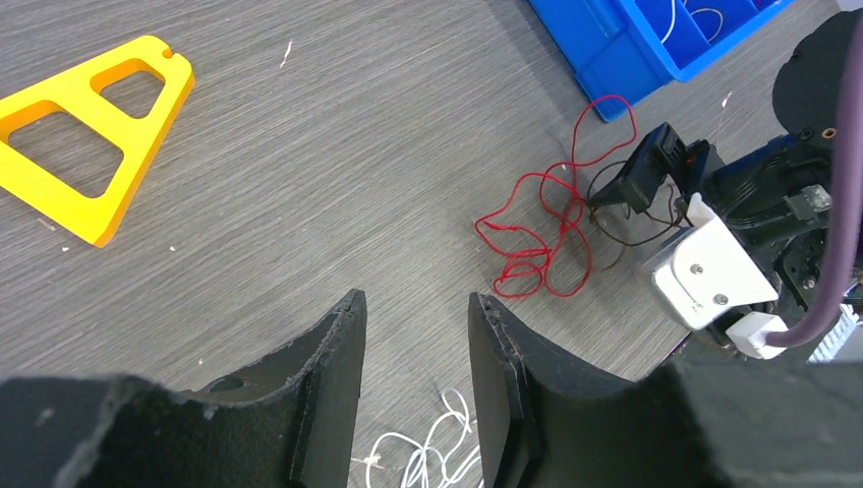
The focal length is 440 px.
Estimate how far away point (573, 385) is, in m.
0.068
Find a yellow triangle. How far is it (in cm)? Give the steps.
Pixel: (67, 92)
Edge pixels: (35, 208), (122, 45)
Size in pixels = √((122 − 35)² + (208 − 45)²) = 185 px
Physical size ≈ 11.1 cm
Depth = focal length × physical size / size in pixels = 440 × 11.1 / 185 = 26.4 cm
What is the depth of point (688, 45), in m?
0.382
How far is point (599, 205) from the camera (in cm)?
36.1
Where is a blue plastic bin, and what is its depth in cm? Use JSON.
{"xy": [607, 33], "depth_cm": 34.8}
